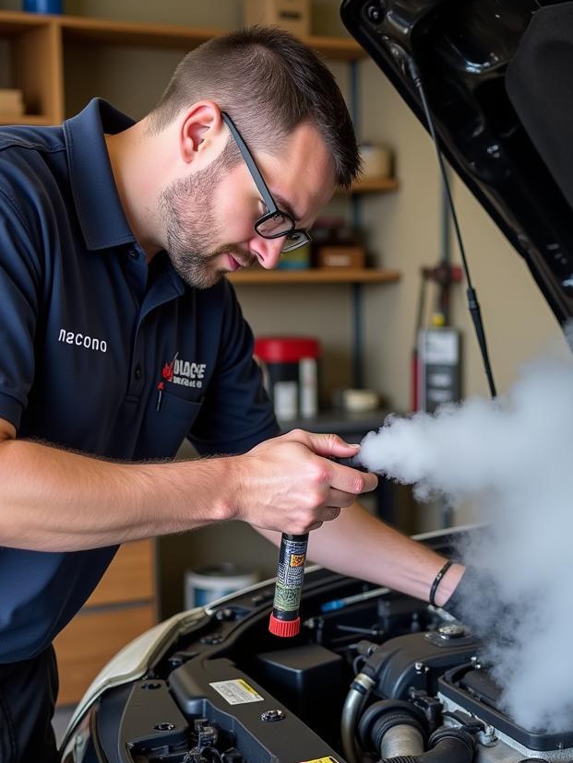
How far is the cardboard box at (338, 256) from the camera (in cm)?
459.0
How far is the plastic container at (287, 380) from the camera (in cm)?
441.8
